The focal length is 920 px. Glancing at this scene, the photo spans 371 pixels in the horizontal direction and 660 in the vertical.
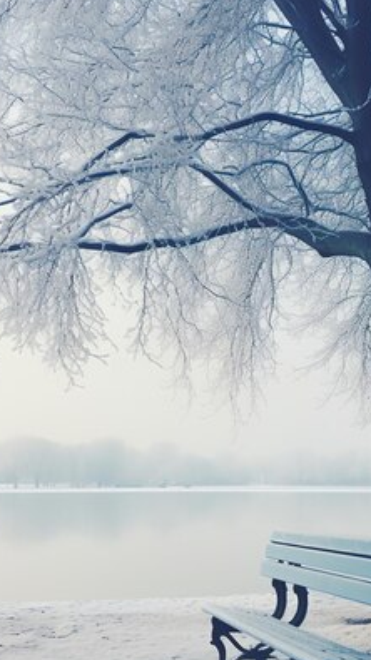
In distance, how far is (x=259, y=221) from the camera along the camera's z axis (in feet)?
26.5

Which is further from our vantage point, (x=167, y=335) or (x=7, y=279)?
(x=167, y=335)

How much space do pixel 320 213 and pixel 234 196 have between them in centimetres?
251

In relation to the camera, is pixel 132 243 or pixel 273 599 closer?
pixel 132 243

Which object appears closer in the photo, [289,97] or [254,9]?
[254,9]

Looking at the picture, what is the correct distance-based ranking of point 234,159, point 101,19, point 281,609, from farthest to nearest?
point 234,159, point 101,19, point 281,609

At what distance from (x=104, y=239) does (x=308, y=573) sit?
3645 mm

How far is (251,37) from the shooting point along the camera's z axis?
7865mm

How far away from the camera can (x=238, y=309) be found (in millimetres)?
10181

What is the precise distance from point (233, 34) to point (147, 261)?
87.7 inches

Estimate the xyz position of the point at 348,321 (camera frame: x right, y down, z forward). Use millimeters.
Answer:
(2100, -107, 11770)

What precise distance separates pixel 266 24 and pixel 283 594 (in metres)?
5.00

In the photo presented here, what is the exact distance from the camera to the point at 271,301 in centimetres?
1029

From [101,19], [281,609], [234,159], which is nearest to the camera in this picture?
[281,609]

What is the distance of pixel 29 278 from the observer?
805 cm

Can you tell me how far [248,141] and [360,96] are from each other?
3.48 feet

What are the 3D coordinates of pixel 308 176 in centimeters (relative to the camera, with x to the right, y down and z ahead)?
(134, -168, 1008)

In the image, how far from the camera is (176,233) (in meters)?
7.88

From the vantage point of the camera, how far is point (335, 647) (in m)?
4.42

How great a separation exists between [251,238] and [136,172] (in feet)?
9.17

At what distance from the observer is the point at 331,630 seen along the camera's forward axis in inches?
288

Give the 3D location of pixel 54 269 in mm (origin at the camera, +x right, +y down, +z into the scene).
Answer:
(-1132, -517, 8000)

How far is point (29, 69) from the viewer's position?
8.00m
